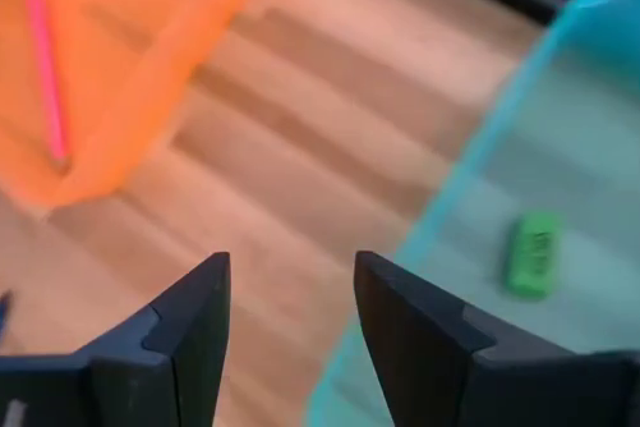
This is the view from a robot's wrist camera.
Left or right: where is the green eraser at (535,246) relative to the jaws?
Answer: I'm going with right.
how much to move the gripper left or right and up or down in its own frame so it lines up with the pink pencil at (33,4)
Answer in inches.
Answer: The sideways and vertical offset from the gripper's axis to the pink pencil at (33,4) is 6.7 inches to the left and 3.2 inches up.
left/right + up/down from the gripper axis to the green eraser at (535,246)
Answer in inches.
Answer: You'd move 5.7 inches to the right and 2.0 inches down.
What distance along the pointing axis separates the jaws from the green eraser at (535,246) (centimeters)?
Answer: Roughly 11.2 centimeters ahead of the tips.
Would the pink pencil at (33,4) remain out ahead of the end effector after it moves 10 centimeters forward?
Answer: yep
